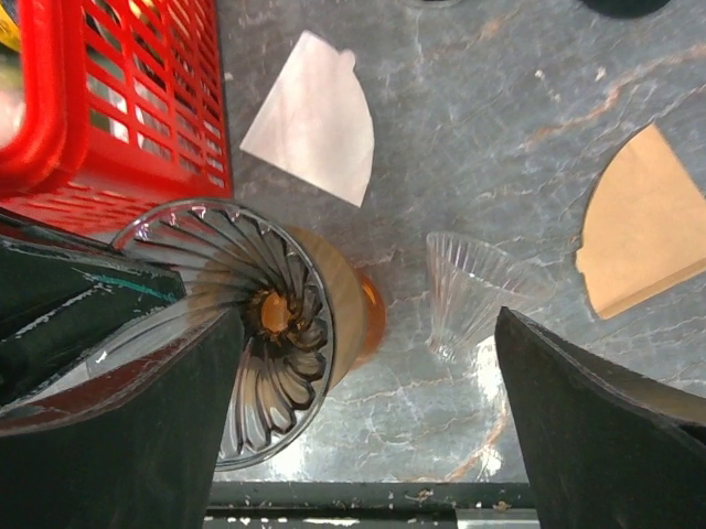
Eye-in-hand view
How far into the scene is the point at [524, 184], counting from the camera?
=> roughly 375 mm
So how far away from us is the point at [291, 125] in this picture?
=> roughly 410 mm
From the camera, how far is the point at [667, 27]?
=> roughly 363 mm
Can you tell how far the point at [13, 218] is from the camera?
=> roughly 179 mm
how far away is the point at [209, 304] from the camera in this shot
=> roughly 236 mm
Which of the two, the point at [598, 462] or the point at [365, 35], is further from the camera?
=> the point at [365, 35]
